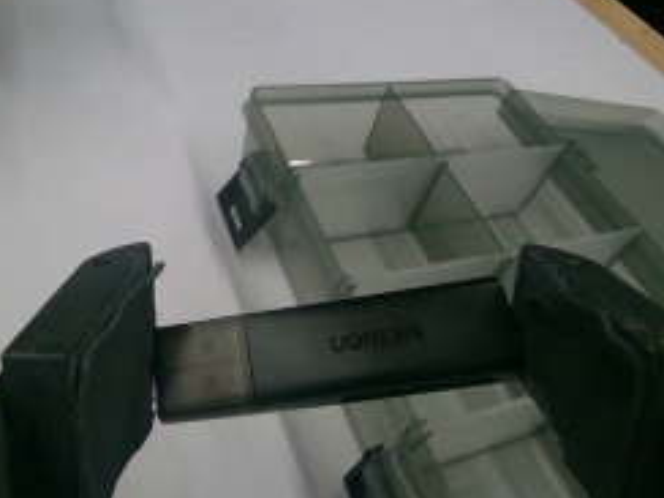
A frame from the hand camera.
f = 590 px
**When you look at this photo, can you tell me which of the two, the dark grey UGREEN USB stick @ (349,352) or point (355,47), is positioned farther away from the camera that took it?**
Point (355,47)

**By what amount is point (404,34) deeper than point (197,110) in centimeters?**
10.0 cm

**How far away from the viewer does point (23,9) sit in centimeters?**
29.9 cm

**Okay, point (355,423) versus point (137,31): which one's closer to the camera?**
Point (355,423)

